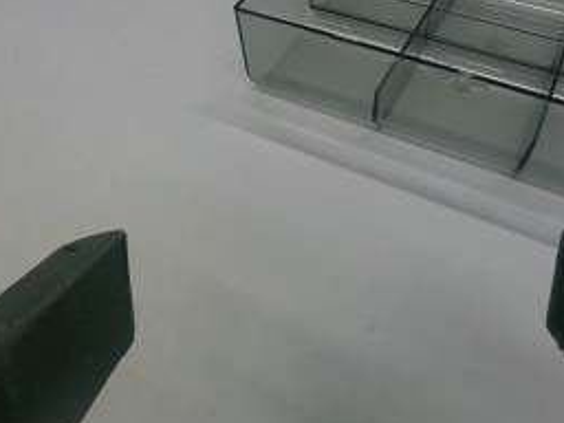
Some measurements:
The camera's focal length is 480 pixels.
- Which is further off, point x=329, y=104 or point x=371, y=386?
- point x=329, y=104
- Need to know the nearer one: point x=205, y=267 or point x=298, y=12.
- point x=205, y=267
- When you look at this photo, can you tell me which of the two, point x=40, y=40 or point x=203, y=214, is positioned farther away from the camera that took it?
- point x=40, y=40
